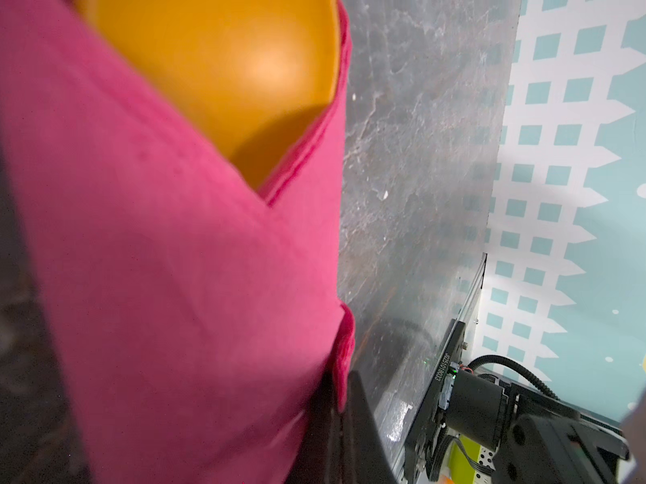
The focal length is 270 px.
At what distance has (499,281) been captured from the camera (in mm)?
538

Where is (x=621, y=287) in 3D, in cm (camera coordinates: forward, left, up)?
(41.7, -49.3, -7.0)

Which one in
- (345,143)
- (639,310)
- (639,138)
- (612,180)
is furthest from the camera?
(639,310)

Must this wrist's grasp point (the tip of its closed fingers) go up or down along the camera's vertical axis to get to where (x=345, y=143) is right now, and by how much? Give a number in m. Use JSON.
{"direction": "up", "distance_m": 0.081}

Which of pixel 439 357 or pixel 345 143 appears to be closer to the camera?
pixel 345 143

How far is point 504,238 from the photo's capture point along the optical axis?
1.659ft

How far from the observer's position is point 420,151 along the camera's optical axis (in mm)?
153

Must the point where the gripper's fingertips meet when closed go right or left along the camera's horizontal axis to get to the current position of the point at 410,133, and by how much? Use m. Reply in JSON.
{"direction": "right", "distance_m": 0.041}

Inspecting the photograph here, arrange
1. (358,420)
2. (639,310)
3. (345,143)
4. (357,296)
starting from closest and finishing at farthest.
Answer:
(358,420), (345,143), (357,296), (639,310)

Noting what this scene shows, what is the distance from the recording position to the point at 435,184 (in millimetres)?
186

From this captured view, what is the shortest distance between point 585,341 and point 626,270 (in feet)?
0.477

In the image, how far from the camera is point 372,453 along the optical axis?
2.40 inches

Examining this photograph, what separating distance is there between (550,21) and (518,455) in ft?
1.762

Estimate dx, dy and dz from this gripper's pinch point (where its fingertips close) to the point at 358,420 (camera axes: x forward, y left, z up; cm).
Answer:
(-2.5, -0.4, 0.5)

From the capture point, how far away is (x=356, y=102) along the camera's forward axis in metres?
0.096

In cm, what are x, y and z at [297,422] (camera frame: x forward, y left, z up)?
(8.0, 0.7, -4.9)

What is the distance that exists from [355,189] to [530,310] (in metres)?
0.593

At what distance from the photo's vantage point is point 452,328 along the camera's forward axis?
13.97 inches

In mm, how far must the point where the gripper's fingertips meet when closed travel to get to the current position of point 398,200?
90

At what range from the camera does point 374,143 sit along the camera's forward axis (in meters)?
0.111

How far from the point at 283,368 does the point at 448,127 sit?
0.189m

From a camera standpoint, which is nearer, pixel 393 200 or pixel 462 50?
pixel 393 200

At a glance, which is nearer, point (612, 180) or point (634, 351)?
point (612, 180)

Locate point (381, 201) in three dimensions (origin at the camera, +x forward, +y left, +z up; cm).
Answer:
(12.6, -2.8, 1.8)

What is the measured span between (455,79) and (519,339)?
0.572 m

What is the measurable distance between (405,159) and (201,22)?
0.113 m

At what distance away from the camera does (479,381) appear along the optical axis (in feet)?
0.980
